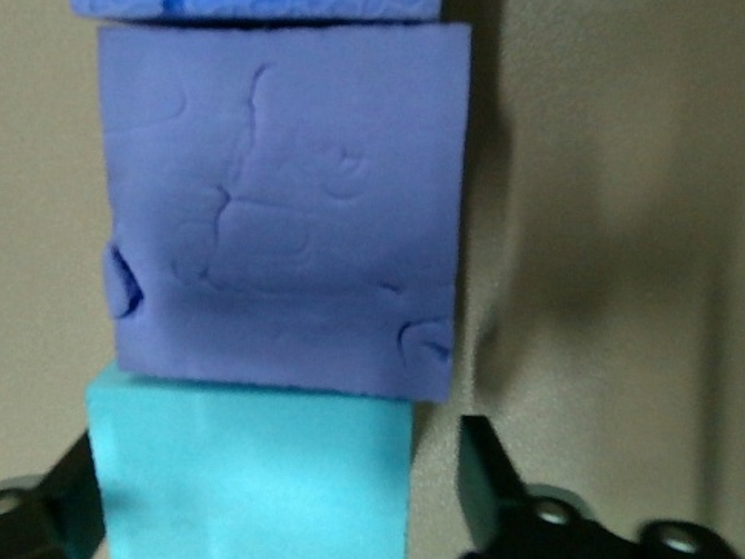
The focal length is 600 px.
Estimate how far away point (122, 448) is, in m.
0.111
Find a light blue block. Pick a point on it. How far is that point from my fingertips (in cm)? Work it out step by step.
Where the fingertips would meet: pixel (296, 449), depth ≈ 16.4 cm
Light blue block: pixel (253, 487), depth ≈ 11.0 cm
Ahead = object depth - fingertip depth = 11.0 - 16.4 = -5.4 cm
Right of the fingertips ≈ -0.5 cm
Down from the fingertips ≈ -1.3 cm
Distance = √(ahead² + right² + down²) = √((-5.4)² + (-0.5)² + (-1.3)²) = 5.6 cm
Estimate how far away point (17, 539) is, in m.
0.095
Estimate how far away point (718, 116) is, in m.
0.139
